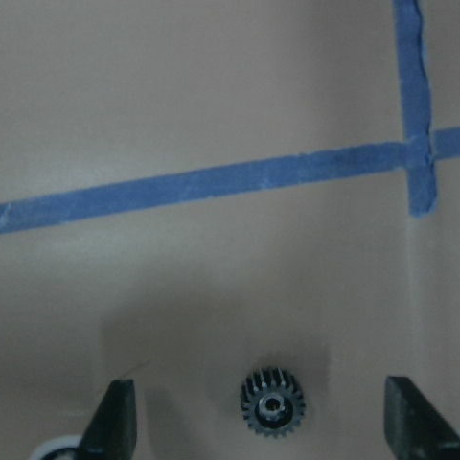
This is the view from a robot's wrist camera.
How do I reposition the tool tip sideways and up or down so it's aimed at the small black toothed bearing gear? [cm] Return JSON. Positive means left and down. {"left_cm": -0.5, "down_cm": 0.0}
